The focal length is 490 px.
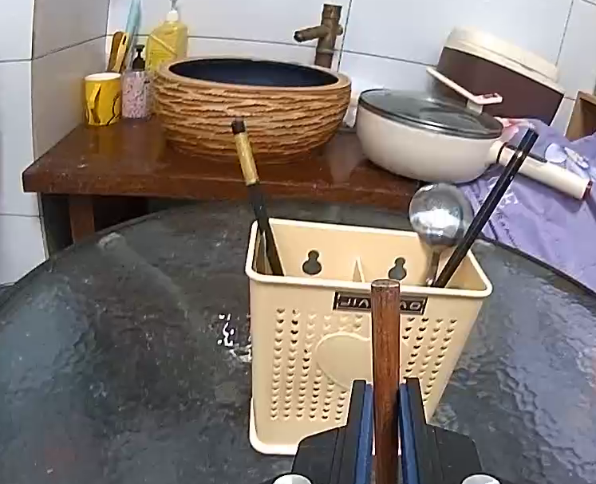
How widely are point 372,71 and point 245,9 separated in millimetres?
356

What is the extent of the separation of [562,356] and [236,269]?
1.243 feet

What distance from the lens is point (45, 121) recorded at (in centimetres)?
83.9

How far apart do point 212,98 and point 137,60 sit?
1.197 ft

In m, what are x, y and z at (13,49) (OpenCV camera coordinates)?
(-0.519, -0.339, 0.716)

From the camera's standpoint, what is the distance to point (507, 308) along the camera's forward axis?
53.8 centimetres

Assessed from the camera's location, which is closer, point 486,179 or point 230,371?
point 230,371

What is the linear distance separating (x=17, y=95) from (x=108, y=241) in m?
0.41

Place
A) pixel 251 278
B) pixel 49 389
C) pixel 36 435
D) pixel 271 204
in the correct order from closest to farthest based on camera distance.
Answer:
pixel 251 278
pixel 36 435
pixel 49 389
pixel 271 204

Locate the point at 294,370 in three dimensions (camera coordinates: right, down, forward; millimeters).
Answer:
(-4, 79, 296)

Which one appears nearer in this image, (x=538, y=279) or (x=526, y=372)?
(x=526, y=372)

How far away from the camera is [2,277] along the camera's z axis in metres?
0.92

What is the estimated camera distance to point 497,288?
57.7 cm

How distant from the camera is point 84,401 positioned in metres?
0.36

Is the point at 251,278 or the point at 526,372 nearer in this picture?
the point at 251,278

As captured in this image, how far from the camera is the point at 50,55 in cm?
80.4

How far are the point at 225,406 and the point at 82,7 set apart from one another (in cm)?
91.3

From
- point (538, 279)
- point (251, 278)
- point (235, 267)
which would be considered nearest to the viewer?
point (251, 278)

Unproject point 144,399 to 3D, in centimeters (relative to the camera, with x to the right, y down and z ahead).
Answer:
(-12.9, 12.5, 37.3)

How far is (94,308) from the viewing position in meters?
0.47

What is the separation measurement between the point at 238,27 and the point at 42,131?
531 mm

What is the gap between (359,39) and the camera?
3.714 feet

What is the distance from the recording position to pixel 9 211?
33.73 inches
